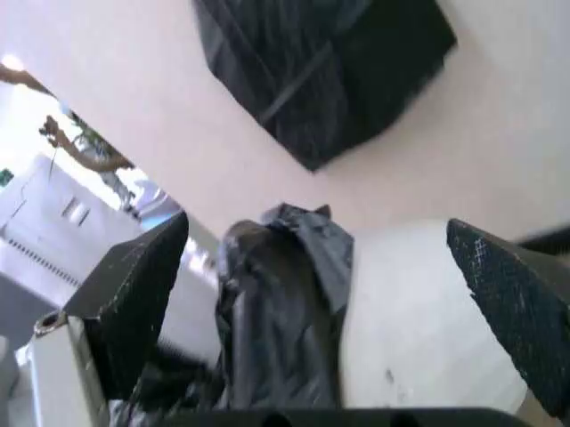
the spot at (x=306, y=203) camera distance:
26.3 inches
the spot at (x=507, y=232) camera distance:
21.7 inches
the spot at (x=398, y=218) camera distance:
24.3 inches
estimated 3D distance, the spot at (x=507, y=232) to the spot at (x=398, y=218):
7.7 inches
